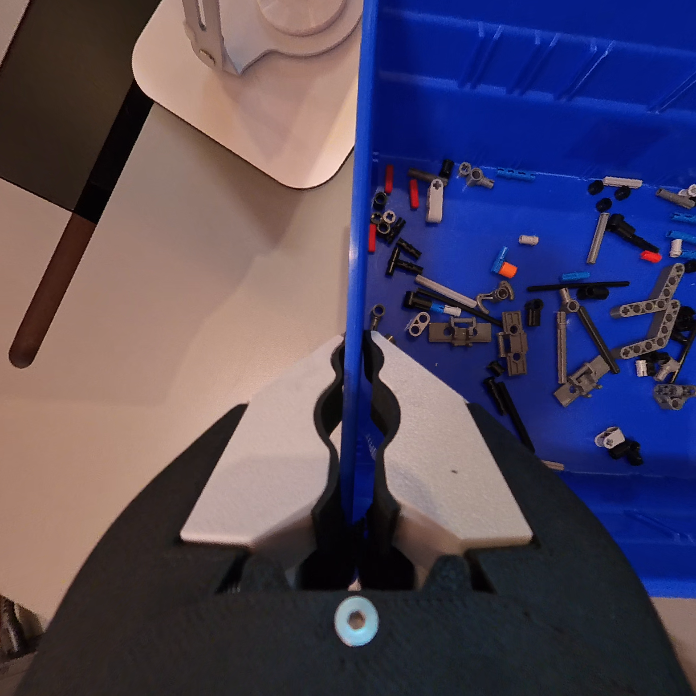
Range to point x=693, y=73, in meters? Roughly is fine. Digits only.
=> 0.16
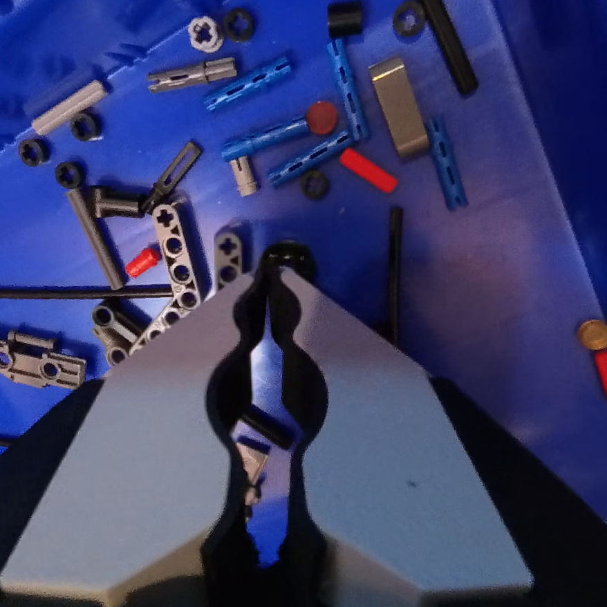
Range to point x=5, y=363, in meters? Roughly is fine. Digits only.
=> 0.18
